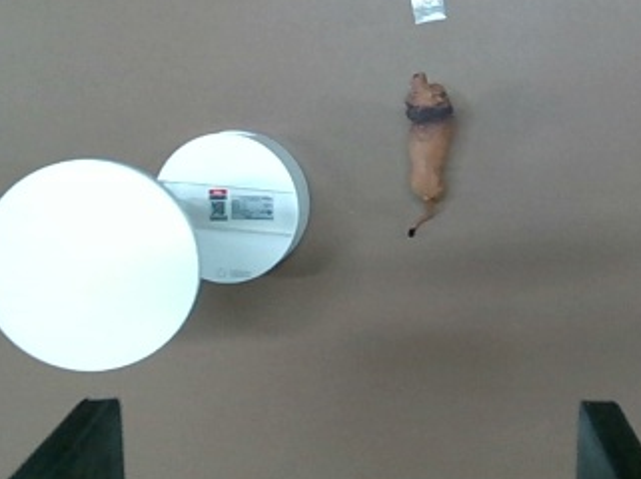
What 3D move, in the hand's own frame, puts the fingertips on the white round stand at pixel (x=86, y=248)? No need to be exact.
161 mm left, 26 mm down and 252 mm forward
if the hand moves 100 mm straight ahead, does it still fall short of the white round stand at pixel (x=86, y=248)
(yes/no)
yes
